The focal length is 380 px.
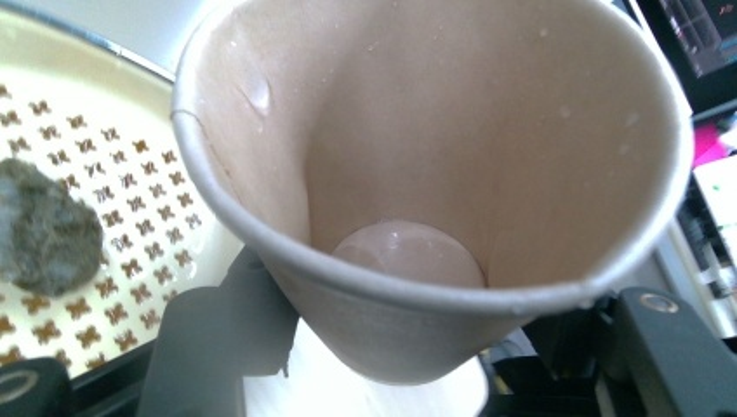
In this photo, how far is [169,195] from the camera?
17.8 centimetres

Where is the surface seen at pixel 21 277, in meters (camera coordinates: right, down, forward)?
(-0.112, 0.022, 0.121)

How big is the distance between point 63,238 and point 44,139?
0.050m

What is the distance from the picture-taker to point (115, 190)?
163mm

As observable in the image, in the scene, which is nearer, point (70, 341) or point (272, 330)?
point (272, 330)

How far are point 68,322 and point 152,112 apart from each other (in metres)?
0.096

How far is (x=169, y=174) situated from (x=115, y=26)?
0.111 meters

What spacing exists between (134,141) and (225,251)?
66 mm

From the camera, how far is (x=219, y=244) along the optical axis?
0.183 m

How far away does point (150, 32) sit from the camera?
233 millimetres

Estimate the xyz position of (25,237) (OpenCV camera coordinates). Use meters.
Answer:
(-0.114, 0.010, 0.125)

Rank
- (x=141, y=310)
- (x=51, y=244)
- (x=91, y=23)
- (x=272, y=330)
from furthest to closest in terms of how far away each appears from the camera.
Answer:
(x=91, y=23), (x=141, y=310), (x=51, y=244), (x=272, y=330)

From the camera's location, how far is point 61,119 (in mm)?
158

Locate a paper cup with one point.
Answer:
[418, 174]

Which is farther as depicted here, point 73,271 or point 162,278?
point 162,278

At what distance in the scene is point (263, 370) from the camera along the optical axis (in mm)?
76

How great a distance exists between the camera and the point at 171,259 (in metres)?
0.169

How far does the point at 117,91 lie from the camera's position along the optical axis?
168mm
